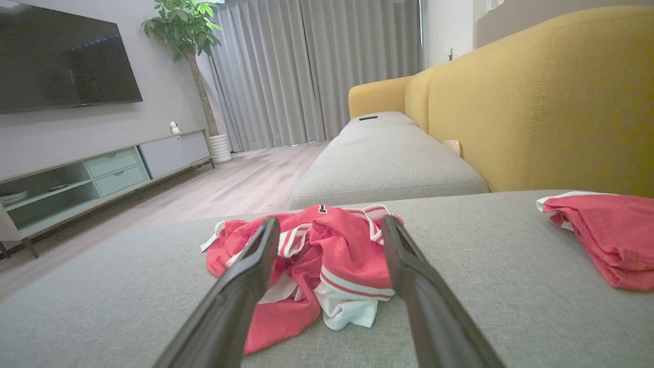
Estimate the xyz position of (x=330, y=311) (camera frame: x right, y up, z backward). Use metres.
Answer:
(0.003, -0.099, -0.232)

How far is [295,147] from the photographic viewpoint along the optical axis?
147.24 inches

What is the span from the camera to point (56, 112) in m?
1.905

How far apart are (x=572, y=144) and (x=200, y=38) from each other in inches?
147.82

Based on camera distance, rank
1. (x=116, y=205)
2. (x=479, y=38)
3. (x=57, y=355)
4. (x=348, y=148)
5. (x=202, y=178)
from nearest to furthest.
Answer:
1. (x=57, y=355)
2. (x=348, y=148)
3. (x=479, y=38)
4. (x=116, y=205)
5. (x=202, y=178)

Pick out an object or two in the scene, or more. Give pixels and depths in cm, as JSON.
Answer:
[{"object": "grey seat", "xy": [485, 285], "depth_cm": 24.9}]

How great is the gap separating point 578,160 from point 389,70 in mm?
3489

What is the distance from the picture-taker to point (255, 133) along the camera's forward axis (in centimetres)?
416.1

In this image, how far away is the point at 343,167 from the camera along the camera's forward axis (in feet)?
2.695

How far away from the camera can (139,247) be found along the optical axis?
46.7 centimetres

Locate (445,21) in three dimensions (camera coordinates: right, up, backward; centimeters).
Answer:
(101.3, 156.5, -210.0)

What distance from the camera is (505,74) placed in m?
0.587

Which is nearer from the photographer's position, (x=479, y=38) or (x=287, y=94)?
(x=479, y=38)

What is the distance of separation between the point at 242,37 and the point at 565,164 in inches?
168.15

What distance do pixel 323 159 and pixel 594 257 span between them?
0.859 meters

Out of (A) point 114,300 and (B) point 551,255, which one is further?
(A) point 114,300

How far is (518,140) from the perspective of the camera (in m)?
0.558

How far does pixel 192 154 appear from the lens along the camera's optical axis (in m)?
2.875
